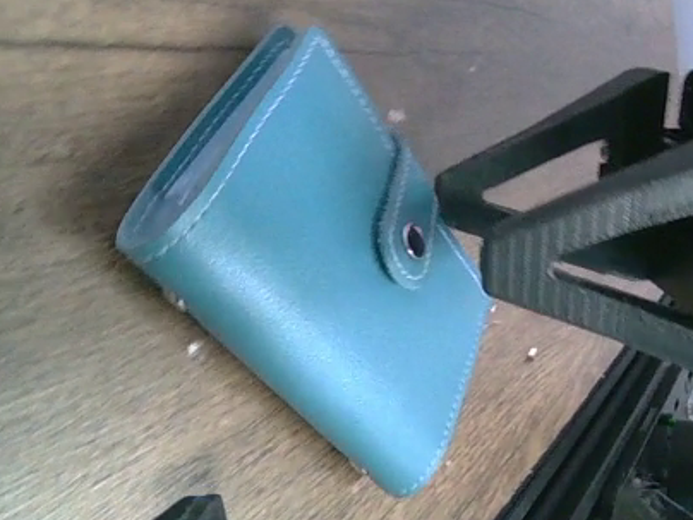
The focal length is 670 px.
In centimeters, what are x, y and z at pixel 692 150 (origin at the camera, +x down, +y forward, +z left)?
(-2.4, 13.8, -7.4)

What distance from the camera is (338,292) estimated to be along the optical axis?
0.153 metres

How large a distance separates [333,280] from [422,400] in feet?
0.143

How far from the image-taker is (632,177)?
13.9 centimetres

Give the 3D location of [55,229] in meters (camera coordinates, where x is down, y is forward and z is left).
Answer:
(-0.006, 0.128, 0.053)

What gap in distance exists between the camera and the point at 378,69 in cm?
21.3

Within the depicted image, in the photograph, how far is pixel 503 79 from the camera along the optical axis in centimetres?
28.6

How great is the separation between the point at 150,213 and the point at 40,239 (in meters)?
0.019

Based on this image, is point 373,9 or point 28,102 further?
point 373,9

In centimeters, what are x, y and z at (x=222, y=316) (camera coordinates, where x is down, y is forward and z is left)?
(1.1, 13.7, 2.4)

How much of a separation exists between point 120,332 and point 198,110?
0.173 feet

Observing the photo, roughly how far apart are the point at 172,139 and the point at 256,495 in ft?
0.275

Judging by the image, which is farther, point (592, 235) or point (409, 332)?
point (409, 332)

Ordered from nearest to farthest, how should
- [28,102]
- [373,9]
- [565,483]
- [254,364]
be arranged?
[28,102] < [254,364] < [373,9] < [565,483]

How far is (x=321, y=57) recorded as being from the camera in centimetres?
15.8

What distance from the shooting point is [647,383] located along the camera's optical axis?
42.5 centimetres

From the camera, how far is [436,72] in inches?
9.48

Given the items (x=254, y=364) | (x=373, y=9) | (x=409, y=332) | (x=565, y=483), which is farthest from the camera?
(x=565, y=483)

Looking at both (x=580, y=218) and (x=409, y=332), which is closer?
(x=580, y=218)

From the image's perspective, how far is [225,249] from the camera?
0.131 meters

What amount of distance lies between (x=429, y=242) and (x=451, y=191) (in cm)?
2.2

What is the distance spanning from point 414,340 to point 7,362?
3.61 inches

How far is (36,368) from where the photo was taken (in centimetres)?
12.4
